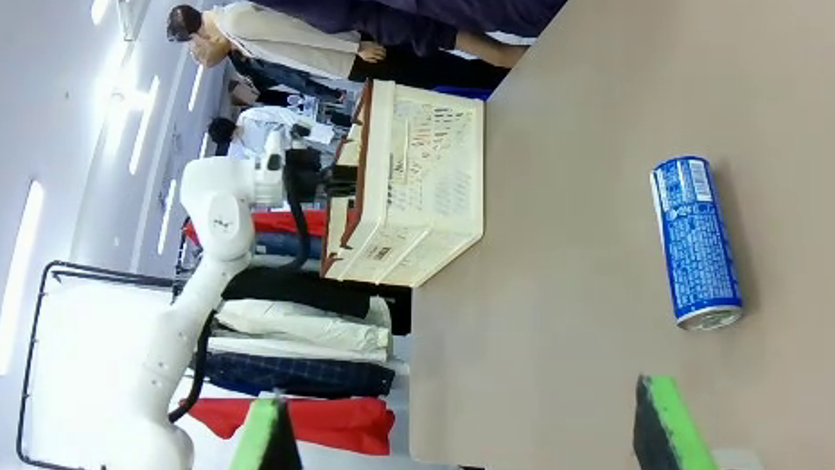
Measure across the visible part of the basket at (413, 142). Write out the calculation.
Physical size ≈ 19.4 cm
Edges: (360, 180), (481, 196)
Apparent size = √((481 − 360)² + (196 − 180)²) = 122 px
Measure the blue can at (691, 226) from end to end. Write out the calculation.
Physical size ≈ 13.8 cm
Edges: (678, 157), (712, 328)
Apparent size = √((712 − 678)² + (328 − 157)²) = 174 px
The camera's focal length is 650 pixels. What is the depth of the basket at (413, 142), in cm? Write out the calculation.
Depth = focal length × physical size / apparent size = 650 × 19.4 / 122 = 103.4 cm
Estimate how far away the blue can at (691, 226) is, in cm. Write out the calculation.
Depth = focal length × physical size / apparent size = 650 × 13.8 / 174 = 51.6 cm
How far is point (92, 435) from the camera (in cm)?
238.4
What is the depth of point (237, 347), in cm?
211.5
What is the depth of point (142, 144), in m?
5.389
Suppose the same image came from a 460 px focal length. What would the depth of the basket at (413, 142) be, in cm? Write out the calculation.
Depth = focal length × physical size / apparent size = 460 × 19.4 / 122 = 73.1 cm
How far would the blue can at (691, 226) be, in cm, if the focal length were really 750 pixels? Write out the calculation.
Depth = focal length × physical size / apparent size = 750 × 13.8 / 174 = 59.5 cm
